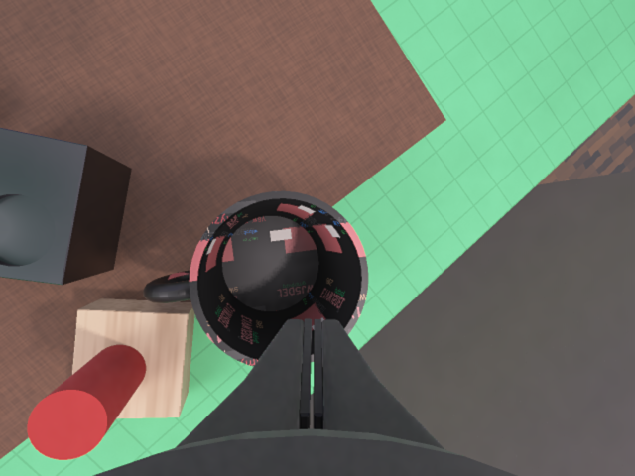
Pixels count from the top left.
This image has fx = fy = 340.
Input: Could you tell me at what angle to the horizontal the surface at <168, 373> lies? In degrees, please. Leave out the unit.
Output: 0
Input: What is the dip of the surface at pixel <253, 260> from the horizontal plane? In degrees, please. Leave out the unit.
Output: 0
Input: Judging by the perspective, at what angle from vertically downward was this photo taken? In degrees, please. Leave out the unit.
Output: 12
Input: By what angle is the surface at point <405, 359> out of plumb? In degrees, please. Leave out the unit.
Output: 0
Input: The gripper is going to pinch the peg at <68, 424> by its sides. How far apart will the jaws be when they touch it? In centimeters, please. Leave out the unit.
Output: 3.0
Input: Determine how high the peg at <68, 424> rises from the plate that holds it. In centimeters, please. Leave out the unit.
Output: 5.7
